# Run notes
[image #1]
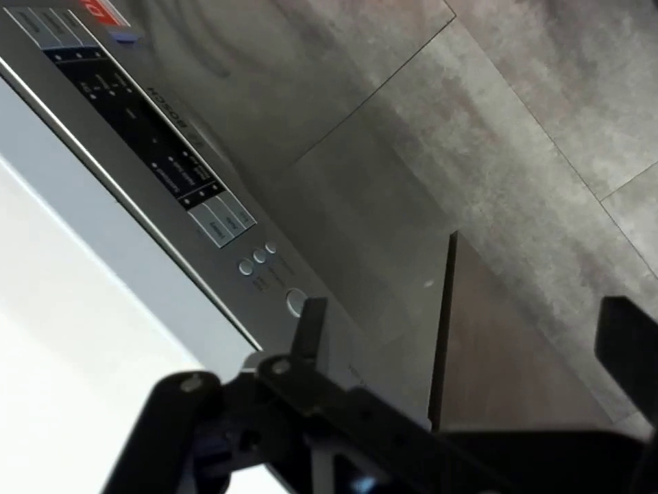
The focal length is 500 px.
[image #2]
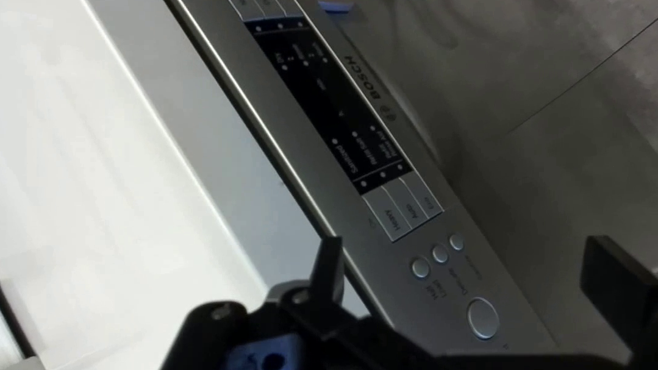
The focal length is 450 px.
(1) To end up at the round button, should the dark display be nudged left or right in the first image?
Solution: right
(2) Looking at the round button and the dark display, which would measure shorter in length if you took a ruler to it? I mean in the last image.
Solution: the round button
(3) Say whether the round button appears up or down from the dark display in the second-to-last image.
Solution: down
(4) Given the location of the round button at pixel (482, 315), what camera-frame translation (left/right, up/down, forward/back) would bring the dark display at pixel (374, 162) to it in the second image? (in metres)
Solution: 0.059 meters right, 0.083 meters down, 0.009 meters back
